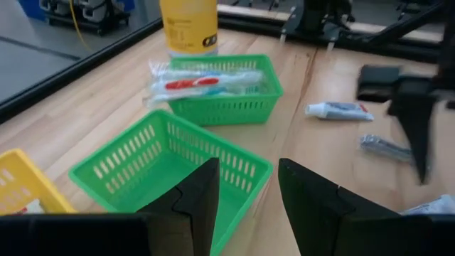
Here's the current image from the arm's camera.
Answer down or up: on screen, which way is the white toothpaste tube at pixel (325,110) from the yellow bin at pixel (25,185)?
Answer: Up
The yellow bin at pixel (25,185) stays put; if you carried the white toothpaste tube there, would you move it right or left across the image?
Answer: Left
